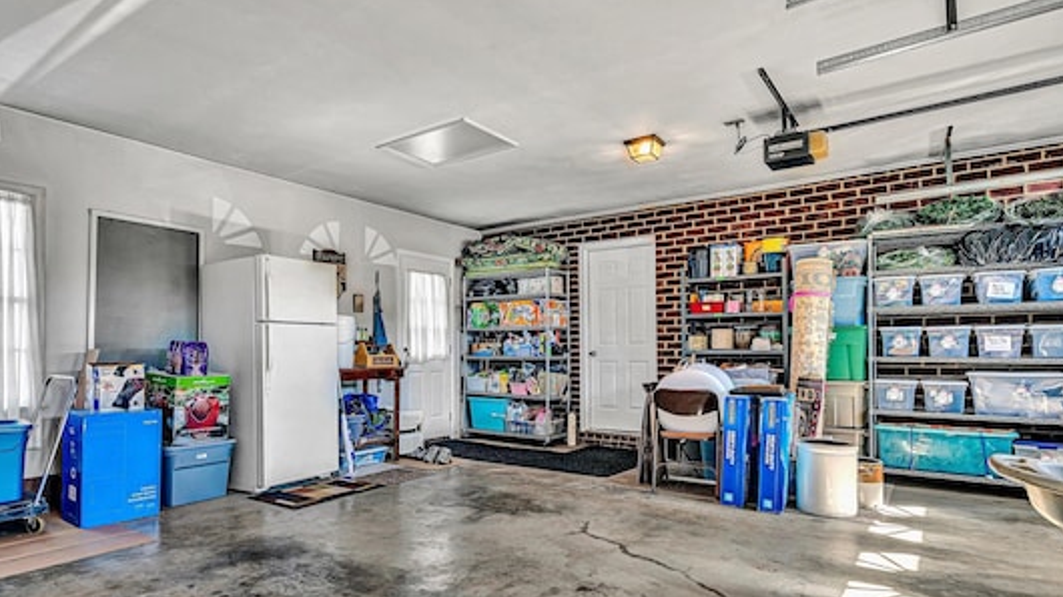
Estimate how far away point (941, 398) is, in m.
4.867
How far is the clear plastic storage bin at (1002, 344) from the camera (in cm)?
464.8
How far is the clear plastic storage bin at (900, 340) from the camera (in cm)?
502.7
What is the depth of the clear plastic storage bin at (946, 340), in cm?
487.5
